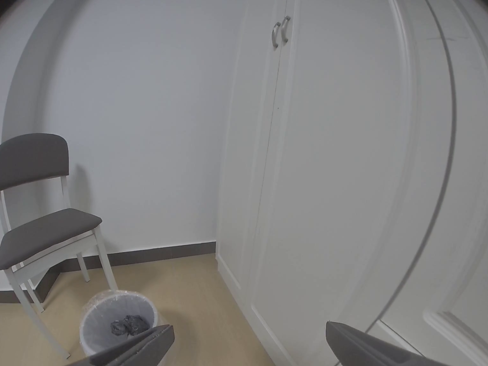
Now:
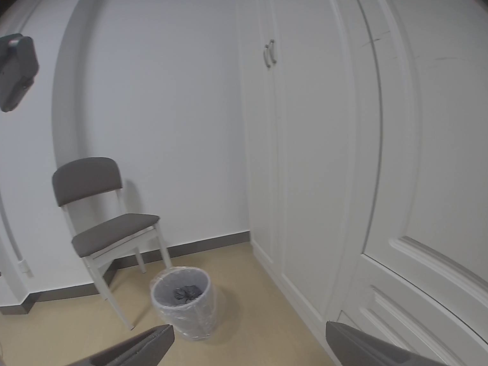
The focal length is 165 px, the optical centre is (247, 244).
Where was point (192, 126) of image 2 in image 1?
[164, 110]
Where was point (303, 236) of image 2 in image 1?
[287, 271]
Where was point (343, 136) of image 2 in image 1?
[381, 145]
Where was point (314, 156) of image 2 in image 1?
[324, 166]
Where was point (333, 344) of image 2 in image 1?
on the gripper
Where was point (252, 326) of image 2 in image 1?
out of view
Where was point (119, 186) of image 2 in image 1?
[65, 173]
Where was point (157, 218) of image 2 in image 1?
[99, 220]
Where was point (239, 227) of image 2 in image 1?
[204, 236]
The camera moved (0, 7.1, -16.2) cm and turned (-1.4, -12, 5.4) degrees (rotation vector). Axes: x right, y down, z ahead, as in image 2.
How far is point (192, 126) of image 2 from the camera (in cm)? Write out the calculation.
Same point in image 1: (164, 110)
Lens distortion: too large to triangulate
Depth by eye ≈ 87.6 cm
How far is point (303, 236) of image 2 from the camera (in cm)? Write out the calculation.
Same point in image 1: (287, 271)
Lens distortion: small
With the camera's turn undone = (287, 271) rotated by (1.4, 12, -5.4) degrees = (328, 263)
Parallax in y = 263 - 236 = 27 px
Pixels from centre = 263 - 244 = 19 px
Depth = (focal length · move down - pixels from centre · move ahead) / parallax = (165 · 7.1 - 19 · (-16.2)) / 27 = (1171.5 - (-307.8)) / 27 = 1479.3 / 27 = 54.8 cm
